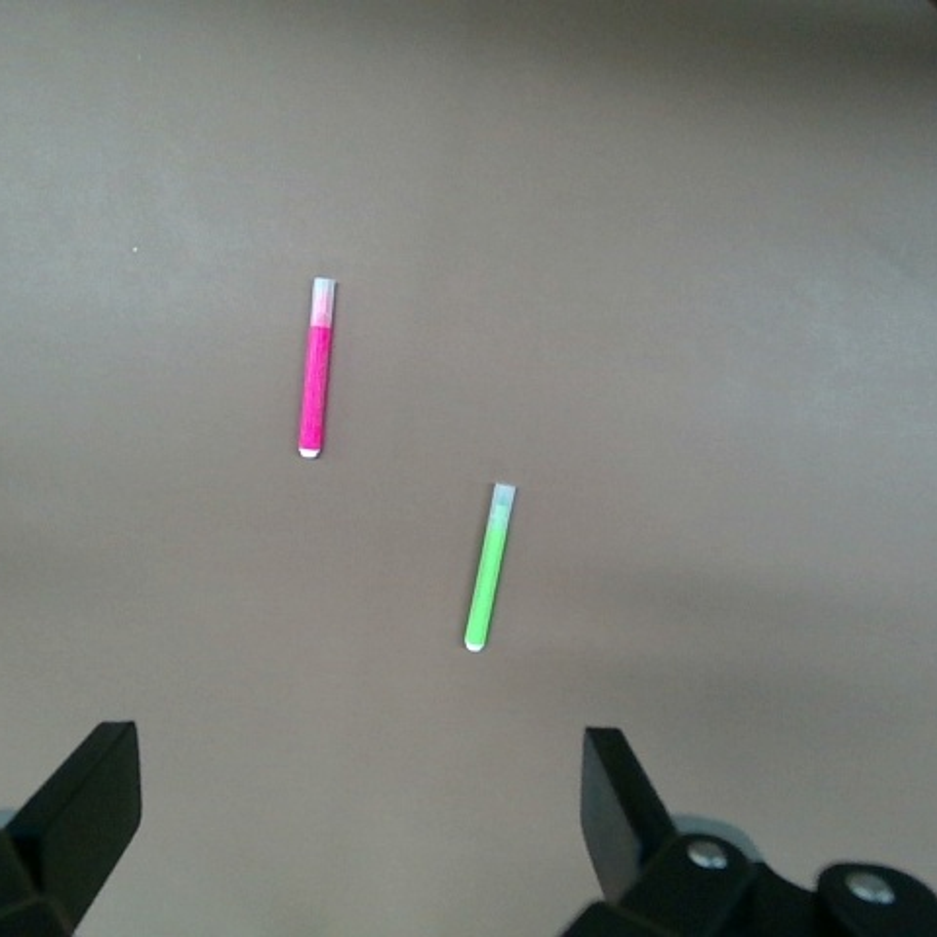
Compared with the jaws, the lime green pen at 502,496 is off to the right.
In the gripper's forward direction, the gap from the tips to the lime green pen at 502,496 measures 417 mm.
